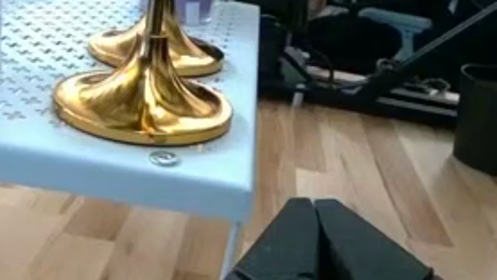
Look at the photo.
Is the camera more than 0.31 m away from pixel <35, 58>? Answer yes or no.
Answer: No
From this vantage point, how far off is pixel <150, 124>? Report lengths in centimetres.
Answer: Roughly 19.5 cm.
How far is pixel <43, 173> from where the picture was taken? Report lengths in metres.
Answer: About 0.181 m.
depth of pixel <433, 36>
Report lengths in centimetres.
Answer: Its depth is about 75.3 cm.
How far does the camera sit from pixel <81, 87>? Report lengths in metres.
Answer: Depth: 0.209 m.
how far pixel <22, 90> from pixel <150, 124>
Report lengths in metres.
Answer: Somewhere around 0.053 m.
